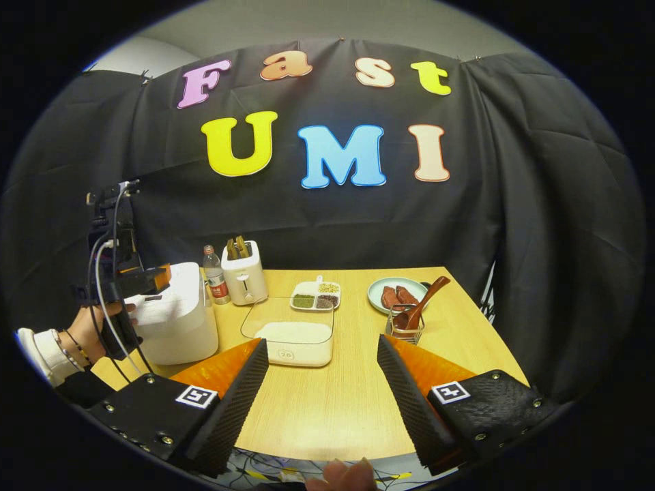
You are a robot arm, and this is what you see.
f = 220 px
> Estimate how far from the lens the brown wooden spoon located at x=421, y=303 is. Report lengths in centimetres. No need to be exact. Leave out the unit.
45
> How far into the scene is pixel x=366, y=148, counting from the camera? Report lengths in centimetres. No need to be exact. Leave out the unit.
80
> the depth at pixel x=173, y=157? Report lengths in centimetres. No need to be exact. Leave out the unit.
72
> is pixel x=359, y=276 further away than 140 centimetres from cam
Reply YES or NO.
NO
